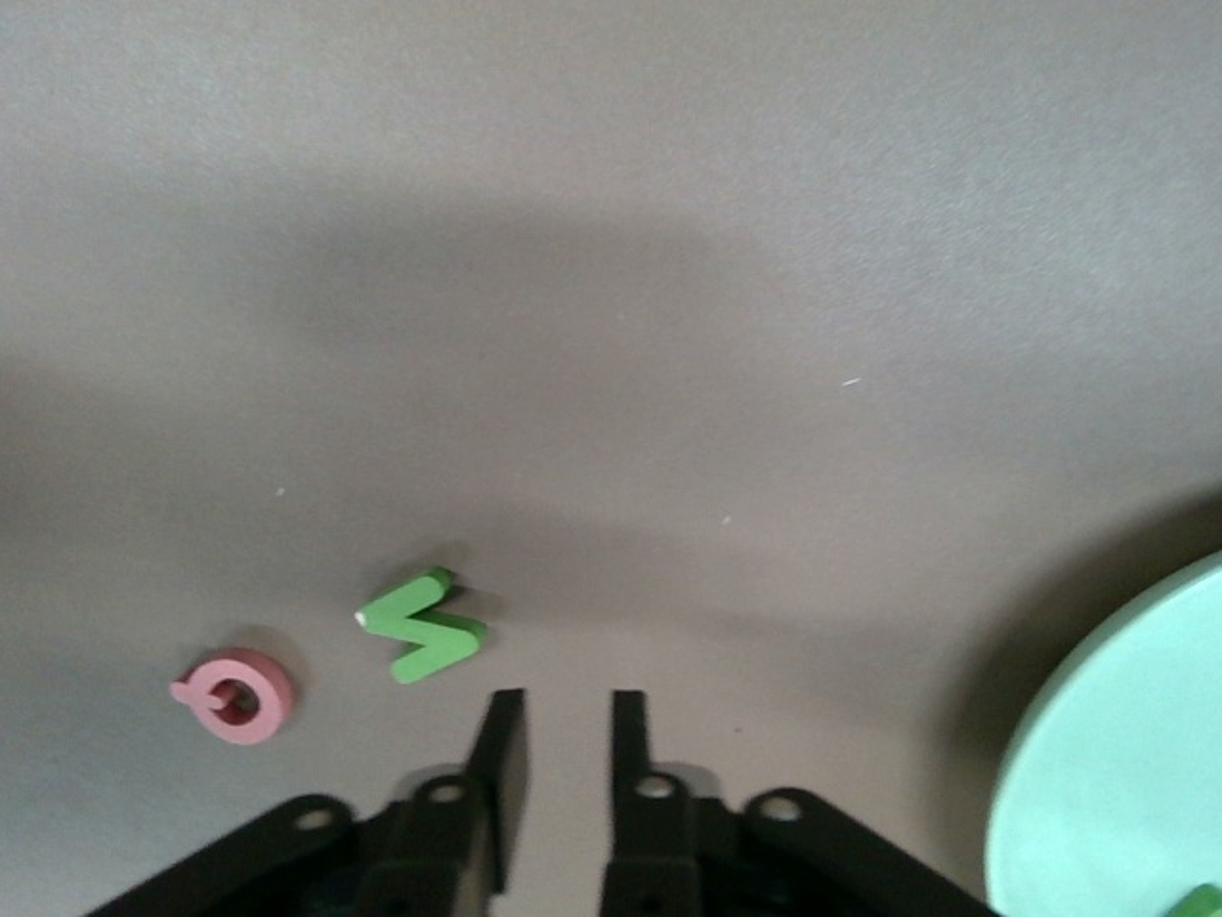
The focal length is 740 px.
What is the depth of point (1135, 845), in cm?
22.9
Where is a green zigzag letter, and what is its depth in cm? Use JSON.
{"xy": [422, 631], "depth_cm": 22.7}
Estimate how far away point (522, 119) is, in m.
0.191
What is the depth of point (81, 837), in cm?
27.9
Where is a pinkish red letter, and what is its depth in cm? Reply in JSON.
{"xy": [237, 696], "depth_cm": 25.1}
